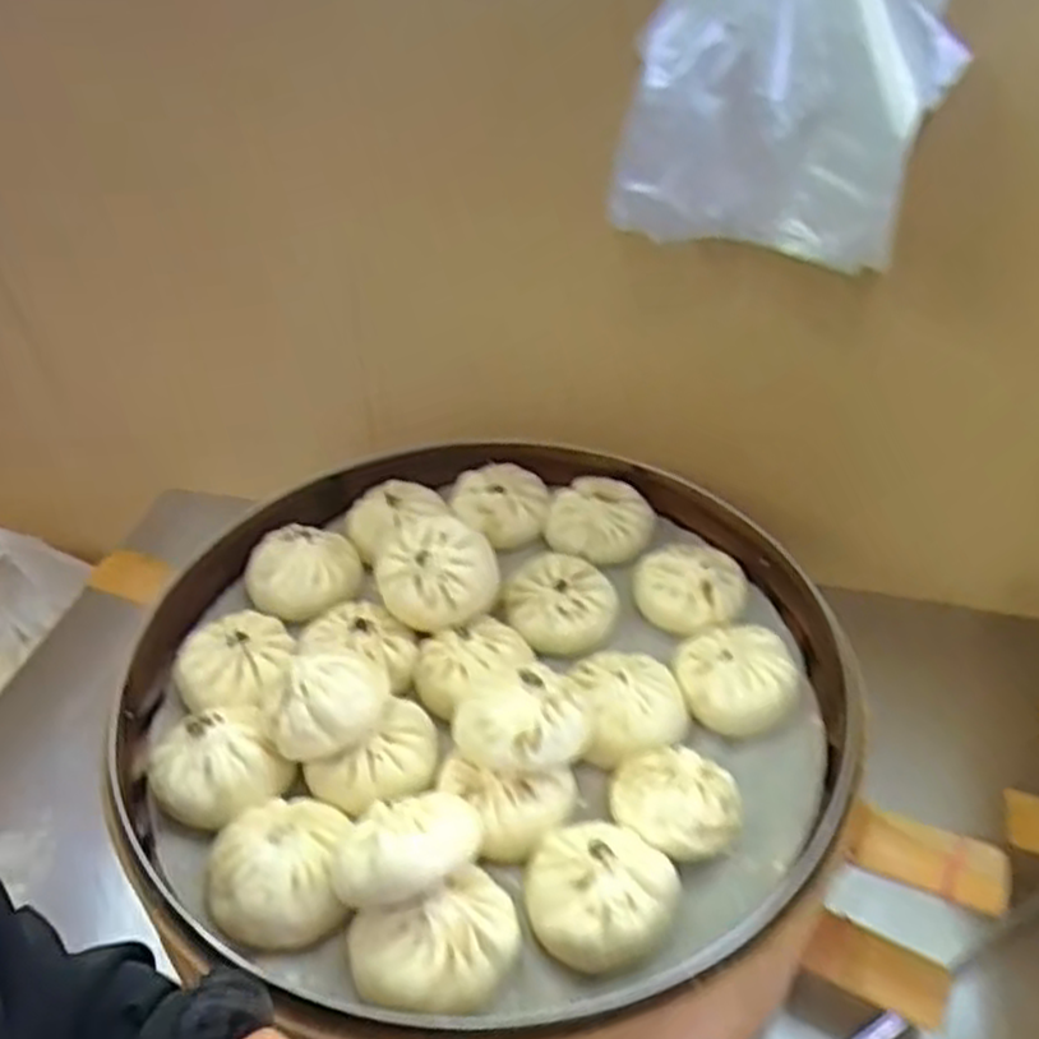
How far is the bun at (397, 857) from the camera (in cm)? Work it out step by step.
Edges: (330, 880), (480, 816)
Real size ≈ 9.1 cm
Size in pixels = √((480 − 330)² + (880 − 816)²) = 163 px
Focal length ≈ 940 px
Depth = focal length × real size / size in pixels = 940 × 9.1 / 163 = 52.5 cm
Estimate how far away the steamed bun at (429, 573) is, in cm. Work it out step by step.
Edges: (373, 576), (500, 576)
Real size ≈ 9.3 cm
Size in pixels = 500 − 373 = 127 px
Depth = focal length × real size / size in pixels = 940 × 9.3 / 127 = 68.8 cm
